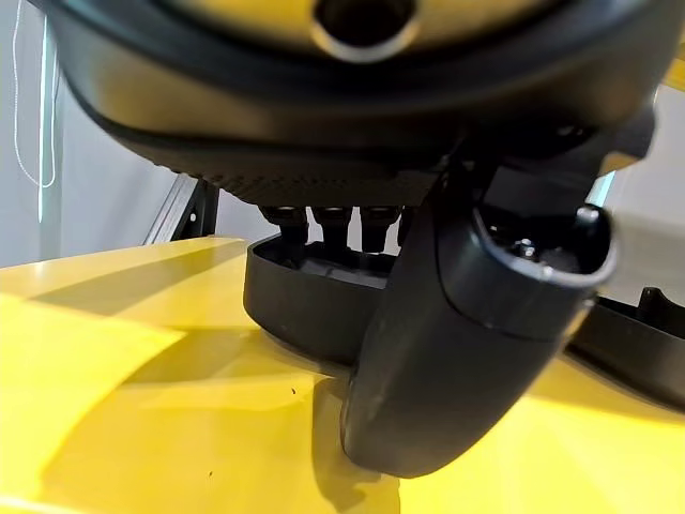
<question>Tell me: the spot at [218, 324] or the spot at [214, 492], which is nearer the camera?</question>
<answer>spot at [214, 492]</answer>
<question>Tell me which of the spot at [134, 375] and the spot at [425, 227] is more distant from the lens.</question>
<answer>spot at [134, 375]</answer>
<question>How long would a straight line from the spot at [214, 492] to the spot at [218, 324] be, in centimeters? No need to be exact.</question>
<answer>9</answer>
